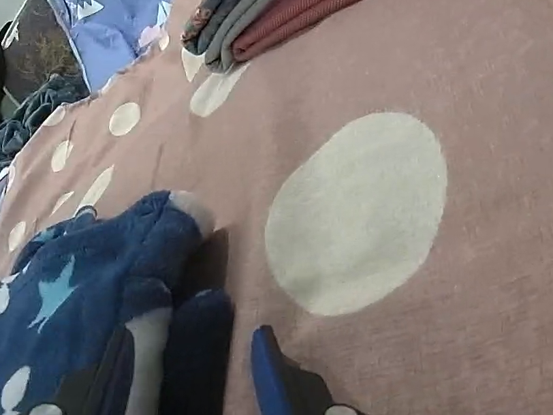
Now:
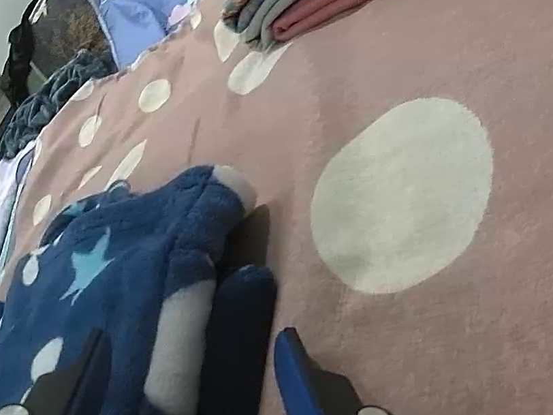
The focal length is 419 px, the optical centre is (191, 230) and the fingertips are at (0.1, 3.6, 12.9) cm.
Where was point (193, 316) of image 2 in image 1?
[149, 343]
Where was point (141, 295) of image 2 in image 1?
[99, 324]
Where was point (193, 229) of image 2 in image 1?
[148, 257]
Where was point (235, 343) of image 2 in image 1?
[192, 369]
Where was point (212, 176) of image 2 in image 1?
[168, 202]
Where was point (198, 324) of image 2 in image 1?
[155, 352]
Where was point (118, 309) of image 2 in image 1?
[79, 338]
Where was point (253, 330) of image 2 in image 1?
[210, 358]
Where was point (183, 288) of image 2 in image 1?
[138, 316]
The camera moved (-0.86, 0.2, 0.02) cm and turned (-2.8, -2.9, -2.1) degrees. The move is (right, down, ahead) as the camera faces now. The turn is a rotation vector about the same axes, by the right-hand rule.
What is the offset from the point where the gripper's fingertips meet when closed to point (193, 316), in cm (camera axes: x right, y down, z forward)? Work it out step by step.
Match in image 1: (149, 343)
Lens distortion: small
With the camera's turn undone = (149, 343) rotated by (2.8, 2.9, 2.1) degrees = (167, 320)
Parallax in x = 167 − 193 = -26 px
Pixels from centre = 167 − 191 = -24 px
Depth = (focal length × move right − pixels from centre × move ahead) ÷ parallax = (419 × (-0.86) − (-24) × 0.02) ÷ (-26) = (-360.34 − (-0.48)) ÷ (-26) = -359.86 ÷ (-26) = 13.8 cm
Right of the camera = (x − centre x) × depth ÷ focal length = (193 − 191) × 13.8 ÷ 419 = 0.1 cm
Down from the camera = (y − centre y) × depth ÷ focal length = (316 − 230) × 13.8 ÷ 419 = 2.8 cm
From the fingertips = (right, down, depth) − fingertips = (0.1, 2.8, 13.8) − (0.1, 3.6, 12.9) = (0.0, -0.8, 0.9) cm
Would the fingertips close on that exact spot? maybe
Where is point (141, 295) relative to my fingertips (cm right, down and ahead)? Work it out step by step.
Match in image 1: (99, 324)
Lens distortion: too large to triangulate
Depth by eye ≈ 14.5 cm
Right of the camera = (x − centre x) × depth ÷ focal length = (141 − 191) × 14.5 ÷ 419 = -1.7 cm
Down from the camera = (y − centre y) × depth ÷ focal length = (295 − 230) × 14.5 ÷ 419 = 2.2 cm
From the fingertips = (right, down, depth) − fingertips = (-1.7, 2.2, 14.5) − (0.1, 3.6, 12.9) = (-1.8, -1.4, 1.6) cm
Would the fingertips close on that exact spot? no
